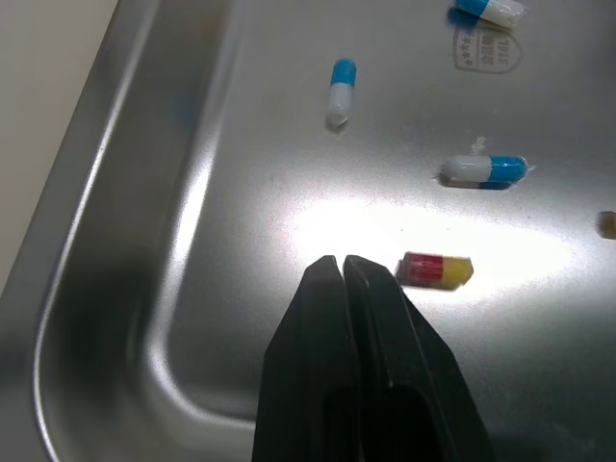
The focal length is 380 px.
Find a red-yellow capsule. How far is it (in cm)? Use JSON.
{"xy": [435, 269], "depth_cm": 10.3}
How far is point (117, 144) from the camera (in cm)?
9.5
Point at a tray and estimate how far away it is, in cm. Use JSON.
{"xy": [97, 193], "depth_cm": 9.0}
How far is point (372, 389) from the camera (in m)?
0.062
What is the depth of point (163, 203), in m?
0.107
